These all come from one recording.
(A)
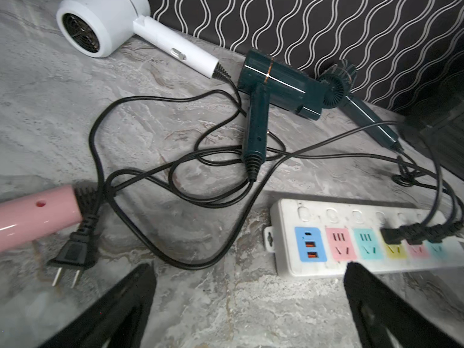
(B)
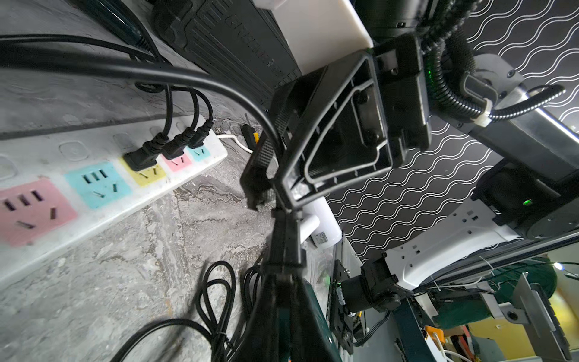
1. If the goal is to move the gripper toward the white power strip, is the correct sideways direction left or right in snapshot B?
left
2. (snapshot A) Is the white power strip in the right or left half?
right
